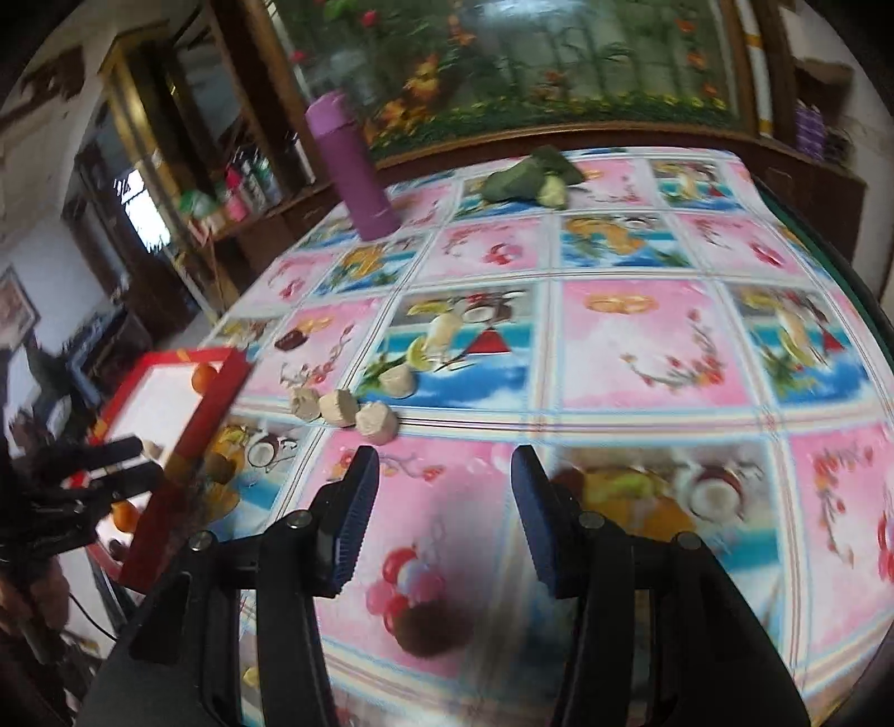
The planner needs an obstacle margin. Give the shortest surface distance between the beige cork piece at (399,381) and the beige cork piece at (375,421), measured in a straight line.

approximately 2.1 cm

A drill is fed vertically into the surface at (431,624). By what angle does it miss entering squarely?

approximately 0 deg

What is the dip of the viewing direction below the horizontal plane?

approximately 42 deg

